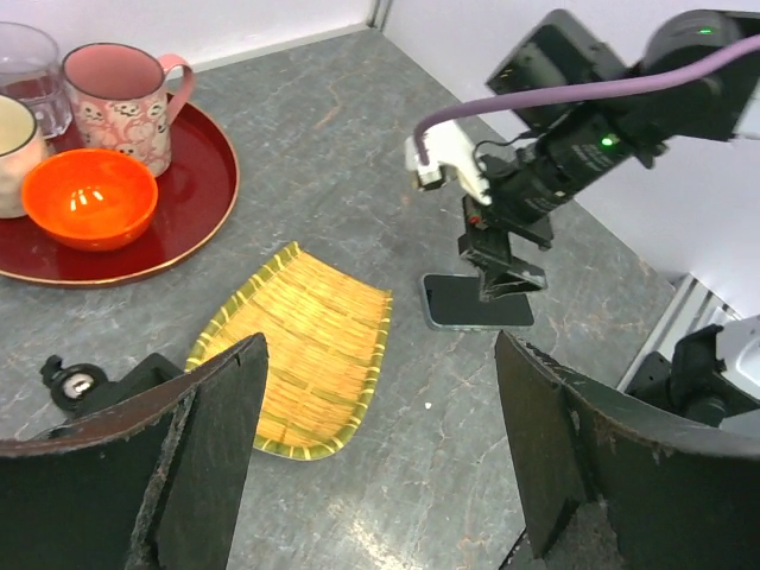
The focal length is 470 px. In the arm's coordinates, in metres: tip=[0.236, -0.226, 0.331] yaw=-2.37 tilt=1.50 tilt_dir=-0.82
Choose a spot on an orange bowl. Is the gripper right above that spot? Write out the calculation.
Orange bowl: at (89, 197)
Going straight down, the gripper lands at: (285, 514)
Gap right in the picture ≈ -0.231 m
Gap up in the picture ≈ 0.268 m
Picture right, in the arm's axes = (cos(yaw), sin(yaw)) = (cos(-2.37), sin(-2.37)) = (-0.717, -0.697)
Picture up, in the arm's axes = (-sin(yaw), cos(yaw)) = (0.697, -0.717)
Move = gap right × picture right + gap up × picture up = -0.231 × (-0.717, -0.697) + 0.268 × (0.697, -0.717) = (0.352, -0.031) m
Target = tip + move = (0.236, -0.226) + (0.352, -0.031) = (0.588, -0.257) m
Length of the move = √(0.352² + (-0.031)²) = 0.353 m
Lined up (within 0.02 m)? 0.353 ≥ 0.02, so no
